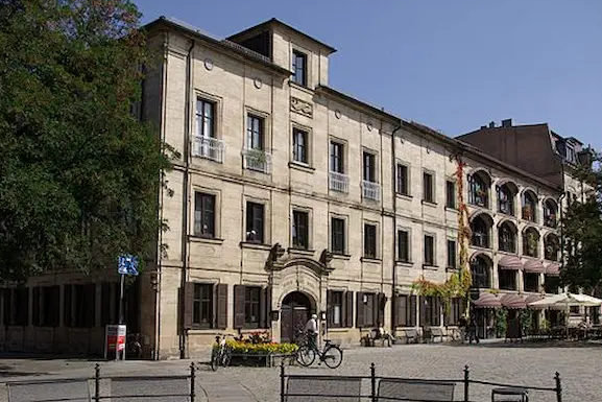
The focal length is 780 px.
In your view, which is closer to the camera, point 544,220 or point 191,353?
point 191,353

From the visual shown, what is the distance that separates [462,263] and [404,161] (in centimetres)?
827

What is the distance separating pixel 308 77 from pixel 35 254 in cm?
1719

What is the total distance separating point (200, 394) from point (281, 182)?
16.1m

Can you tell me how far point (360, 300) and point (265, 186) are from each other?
8.11m

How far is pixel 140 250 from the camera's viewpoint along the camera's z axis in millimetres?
22768

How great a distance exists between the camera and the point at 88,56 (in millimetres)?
20688

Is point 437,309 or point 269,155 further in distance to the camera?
point 437,309

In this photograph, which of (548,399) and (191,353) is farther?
(191,353)

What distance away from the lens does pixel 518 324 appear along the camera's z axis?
41691 millimetres

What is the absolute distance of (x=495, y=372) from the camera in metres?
21.8

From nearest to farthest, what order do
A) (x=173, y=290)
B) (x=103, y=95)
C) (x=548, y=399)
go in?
(x=548, y=399) < (x=103, y=95) < (x=173, y=290)

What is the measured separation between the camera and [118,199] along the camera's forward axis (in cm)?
2069

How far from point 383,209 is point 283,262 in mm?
8370

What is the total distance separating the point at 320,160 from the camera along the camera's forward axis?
3388cm

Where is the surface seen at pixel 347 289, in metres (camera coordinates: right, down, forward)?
(2.08, 3.94, 34.60)

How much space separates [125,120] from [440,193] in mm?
25067

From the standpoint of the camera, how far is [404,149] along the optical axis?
3935 centimetres

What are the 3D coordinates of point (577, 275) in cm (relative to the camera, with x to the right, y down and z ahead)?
(1470, 394, 4149)

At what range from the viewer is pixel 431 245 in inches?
1637

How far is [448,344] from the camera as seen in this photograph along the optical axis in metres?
38.6

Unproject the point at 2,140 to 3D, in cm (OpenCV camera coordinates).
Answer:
(-679, -138, 1768)

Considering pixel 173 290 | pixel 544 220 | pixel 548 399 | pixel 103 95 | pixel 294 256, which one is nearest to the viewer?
pixel 548 399
